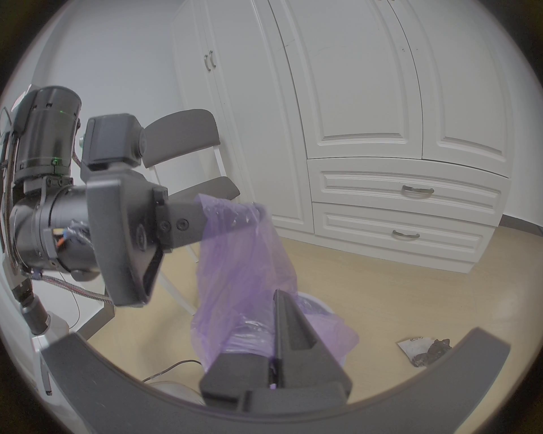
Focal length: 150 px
Depth to the spot at (154,306), please. (in inches)
22.0 in
Give me the range from the camera to the spot at (387,245). (in inches)
19.8 in
Distance between the spot at (362,199) and the spot at (387,245) please
(in inches)
9.2 in
